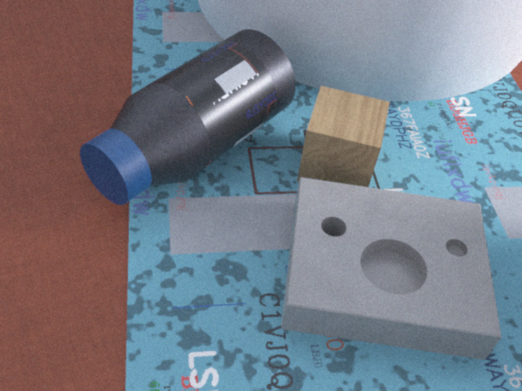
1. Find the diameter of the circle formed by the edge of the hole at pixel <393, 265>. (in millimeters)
27
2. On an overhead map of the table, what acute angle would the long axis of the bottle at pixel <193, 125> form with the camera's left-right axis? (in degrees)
50
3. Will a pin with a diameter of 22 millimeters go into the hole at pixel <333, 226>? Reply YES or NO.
NO
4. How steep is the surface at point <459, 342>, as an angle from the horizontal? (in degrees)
90
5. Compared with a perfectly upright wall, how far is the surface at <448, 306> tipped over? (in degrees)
90
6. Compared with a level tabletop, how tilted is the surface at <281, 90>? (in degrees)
74
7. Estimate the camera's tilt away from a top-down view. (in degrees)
42
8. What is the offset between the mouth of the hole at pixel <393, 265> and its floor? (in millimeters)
8
